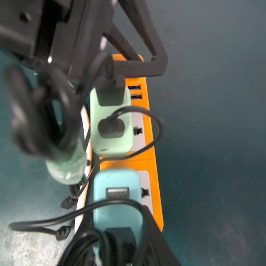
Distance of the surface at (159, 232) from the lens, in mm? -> 77 millimetres or so.
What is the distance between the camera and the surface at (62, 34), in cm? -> 6.3 centimetres or so.
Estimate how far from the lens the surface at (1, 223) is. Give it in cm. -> 13.9 centimetres.
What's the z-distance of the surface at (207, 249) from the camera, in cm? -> Around 15.3 centimetres.
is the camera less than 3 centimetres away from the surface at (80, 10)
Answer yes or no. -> No
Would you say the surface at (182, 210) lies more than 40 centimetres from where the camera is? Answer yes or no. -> No
